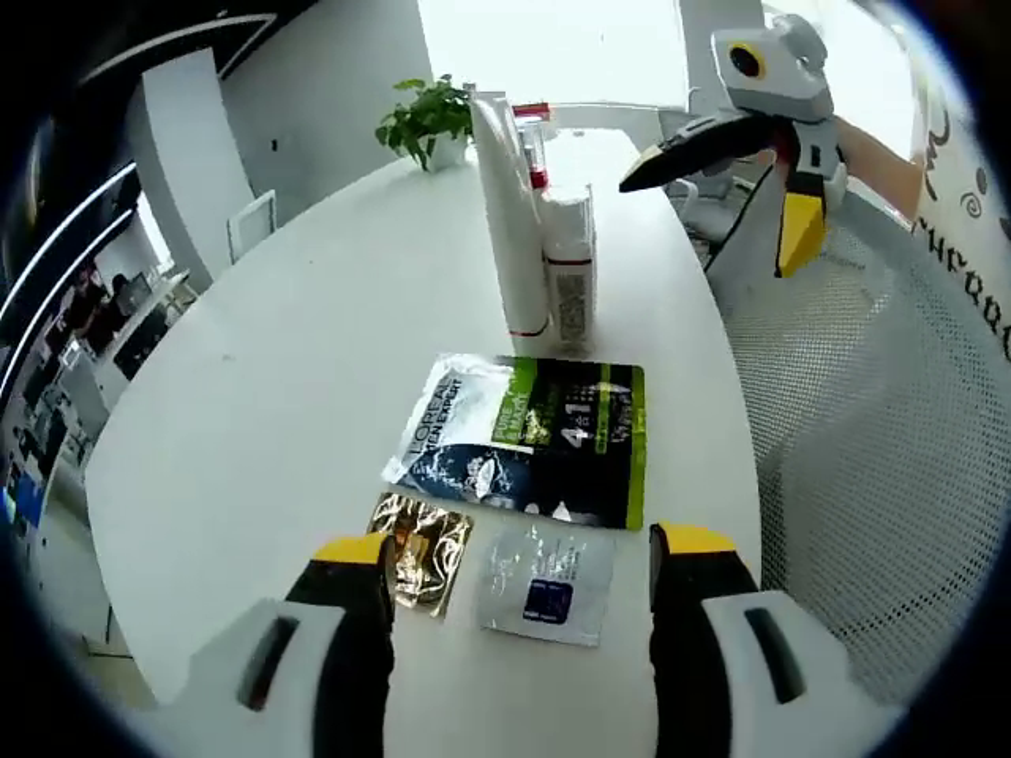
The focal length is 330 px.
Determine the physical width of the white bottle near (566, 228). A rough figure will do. Just about 0.03 metres.
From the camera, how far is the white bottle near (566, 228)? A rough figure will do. Close to 0.18 metres.
